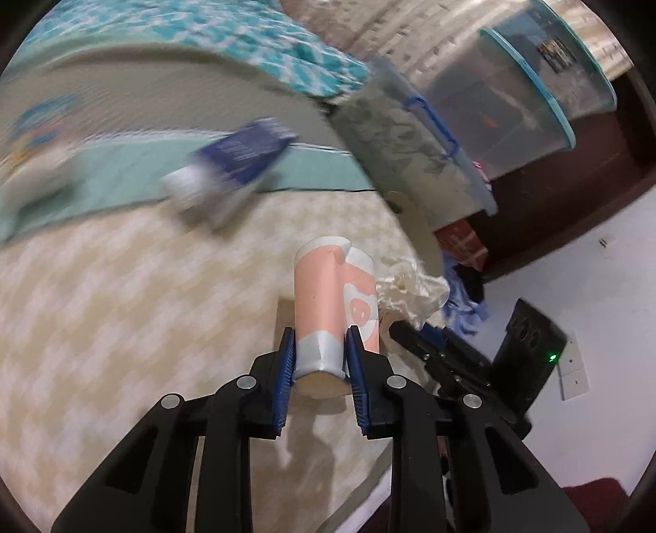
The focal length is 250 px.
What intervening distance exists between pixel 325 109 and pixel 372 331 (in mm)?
648

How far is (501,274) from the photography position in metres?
1.09

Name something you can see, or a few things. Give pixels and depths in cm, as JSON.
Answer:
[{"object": "pink paper cup", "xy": [323, 299], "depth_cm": 12.1}, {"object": "blurred blue-and-white box", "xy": [242, 160], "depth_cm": 15.8}, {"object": "beige checkered bedspread", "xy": [122, 308], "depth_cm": 11.3}]

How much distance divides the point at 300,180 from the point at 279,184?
0.04 metres

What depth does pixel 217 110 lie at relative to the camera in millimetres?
242

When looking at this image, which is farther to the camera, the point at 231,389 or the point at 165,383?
the point at 165,383

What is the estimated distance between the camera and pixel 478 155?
0.48 metres

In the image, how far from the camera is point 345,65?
1.988 ft

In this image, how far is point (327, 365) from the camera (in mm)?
100

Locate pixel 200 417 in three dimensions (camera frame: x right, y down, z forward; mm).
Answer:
(-37, 44, 62)

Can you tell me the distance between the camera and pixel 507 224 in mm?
1037

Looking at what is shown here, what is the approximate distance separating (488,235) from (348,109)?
101.2 cm

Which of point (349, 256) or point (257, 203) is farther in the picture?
point (257, 203)

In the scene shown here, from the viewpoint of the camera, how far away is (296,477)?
13.5 cm

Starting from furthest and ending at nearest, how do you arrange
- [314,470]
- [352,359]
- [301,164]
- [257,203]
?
1. [301,164]
2. [257,203]
3. [314,470]
4. [352,359]

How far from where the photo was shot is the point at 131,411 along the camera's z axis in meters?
0.09

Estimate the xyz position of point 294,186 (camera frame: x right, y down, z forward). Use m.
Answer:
(-0.031, -0.100, 0.268)

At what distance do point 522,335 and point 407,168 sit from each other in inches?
18.27
